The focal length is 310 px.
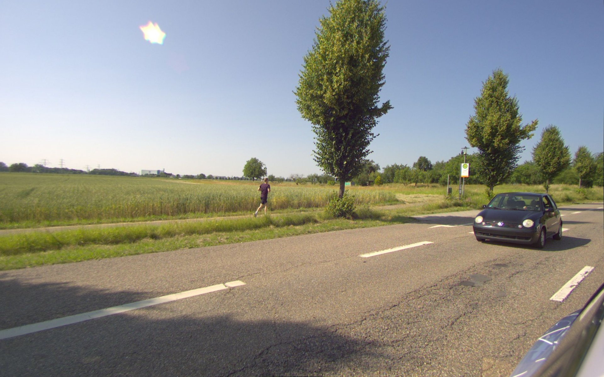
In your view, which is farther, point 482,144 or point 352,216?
point 482,144

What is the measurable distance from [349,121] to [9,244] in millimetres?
11722

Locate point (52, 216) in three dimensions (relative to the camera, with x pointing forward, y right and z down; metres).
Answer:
(12.18, -9.56, 1.18)

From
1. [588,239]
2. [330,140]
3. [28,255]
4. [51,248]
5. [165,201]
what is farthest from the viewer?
[165,201]

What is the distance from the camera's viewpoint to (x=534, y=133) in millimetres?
24910

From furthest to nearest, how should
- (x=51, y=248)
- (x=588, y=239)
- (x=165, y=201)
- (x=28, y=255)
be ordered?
(x=165, y=201), (x=588, y=239), (x=51, y=248), (x=28, y=255)

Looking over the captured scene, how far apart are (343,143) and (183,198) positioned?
27.4ft

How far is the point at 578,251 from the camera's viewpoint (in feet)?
24.7

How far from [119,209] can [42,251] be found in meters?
6.42

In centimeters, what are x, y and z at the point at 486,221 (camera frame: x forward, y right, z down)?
(871, 527, 97)

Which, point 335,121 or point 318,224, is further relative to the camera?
point 335,121

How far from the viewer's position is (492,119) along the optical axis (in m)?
25.6

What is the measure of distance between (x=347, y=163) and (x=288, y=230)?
16.6 feet

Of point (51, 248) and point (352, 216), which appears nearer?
point (51, 248)

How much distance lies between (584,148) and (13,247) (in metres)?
71.4

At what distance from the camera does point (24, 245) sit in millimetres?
7540

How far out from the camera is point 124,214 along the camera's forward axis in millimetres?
13644

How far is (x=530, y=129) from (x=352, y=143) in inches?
782

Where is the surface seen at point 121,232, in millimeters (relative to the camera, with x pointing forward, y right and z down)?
(9136, -5147, 1356)

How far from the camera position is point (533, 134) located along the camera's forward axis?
987 inches

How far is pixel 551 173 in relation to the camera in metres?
40.4

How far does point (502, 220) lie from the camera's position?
8.23 m

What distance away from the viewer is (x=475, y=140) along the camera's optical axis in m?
26.4
